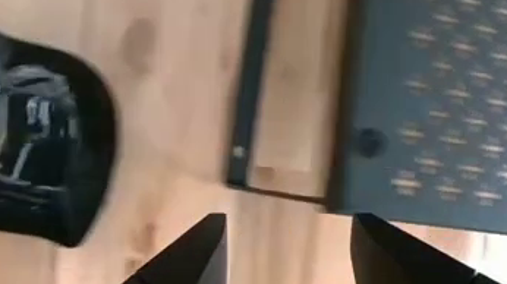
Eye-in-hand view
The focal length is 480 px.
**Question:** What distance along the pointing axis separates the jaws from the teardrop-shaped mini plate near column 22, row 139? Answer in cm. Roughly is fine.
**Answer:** 11 cm

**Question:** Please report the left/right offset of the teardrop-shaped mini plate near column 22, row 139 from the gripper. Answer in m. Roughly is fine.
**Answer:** left: 0.11 m

